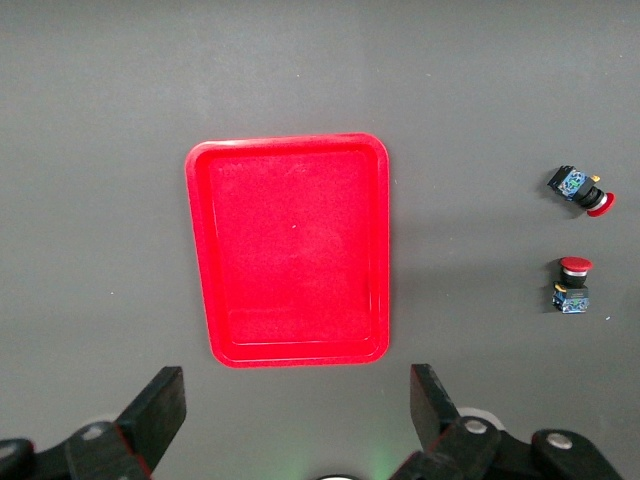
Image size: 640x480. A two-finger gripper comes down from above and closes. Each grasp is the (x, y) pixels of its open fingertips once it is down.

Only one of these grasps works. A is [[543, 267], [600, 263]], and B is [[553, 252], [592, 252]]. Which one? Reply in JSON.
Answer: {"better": "A", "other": "misses"}

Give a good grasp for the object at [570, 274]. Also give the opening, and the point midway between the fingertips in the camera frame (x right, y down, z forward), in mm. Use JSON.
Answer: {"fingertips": [[548, 283], [587, 283]], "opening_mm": 56, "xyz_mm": [358, 58, 562]}

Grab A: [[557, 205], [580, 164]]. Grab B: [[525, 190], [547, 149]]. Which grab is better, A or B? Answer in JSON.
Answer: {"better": "A", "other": "misses"}

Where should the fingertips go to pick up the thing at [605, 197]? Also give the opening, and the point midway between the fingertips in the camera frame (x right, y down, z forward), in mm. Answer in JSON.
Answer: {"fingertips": [[562, 208], [594, 166]], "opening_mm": 66, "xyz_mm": [348, -78, 525]}

